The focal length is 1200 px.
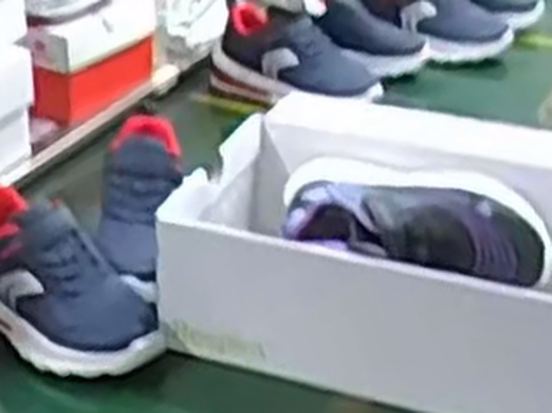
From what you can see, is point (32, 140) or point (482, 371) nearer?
point (482, 371)

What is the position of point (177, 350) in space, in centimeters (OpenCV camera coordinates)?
(-7.4, 10.9, 90.7)

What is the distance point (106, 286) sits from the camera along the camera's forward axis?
908 mm

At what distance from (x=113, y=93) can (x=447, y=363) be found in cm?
63.1

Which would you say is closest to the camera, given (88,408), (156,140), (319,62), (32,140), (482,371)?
(482,371)

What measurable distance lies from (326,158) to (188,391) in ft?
0.828

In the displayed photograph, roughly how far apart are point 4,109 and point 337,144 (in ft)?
1.005

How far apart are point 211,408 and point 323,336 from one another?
103mm

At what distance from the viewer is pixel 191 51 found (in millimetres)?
1451

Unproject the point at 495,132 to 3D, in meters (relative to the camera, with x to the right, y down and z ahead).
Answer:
(0.216, -0.074, 1.221)

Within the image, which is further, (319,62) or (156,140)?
(319,62)

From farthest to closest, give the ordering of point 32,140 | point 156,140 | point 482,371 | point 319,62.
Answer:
point 319,62 > point 32,140 > point 156,140 > point 482,371

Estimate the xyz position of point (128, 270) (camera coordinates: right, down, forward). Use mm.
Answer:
(-115, 50, 939)

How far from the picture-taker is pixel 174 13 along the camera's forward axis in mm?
1533

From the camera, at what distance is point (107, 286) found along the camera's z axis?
91.7 centimetres

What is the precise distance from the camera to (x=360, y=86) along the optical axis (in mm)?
1368

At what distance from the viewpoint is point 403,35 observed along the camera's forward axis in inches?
59.18

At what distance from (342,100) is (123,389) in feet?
1.599

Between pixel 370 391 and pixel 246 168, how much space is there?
226 millimetres

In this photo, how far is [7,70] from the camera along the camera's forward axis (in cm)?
110.1

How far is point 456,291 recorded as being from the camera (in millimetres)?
845

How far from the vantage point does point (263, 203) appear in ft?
3.478
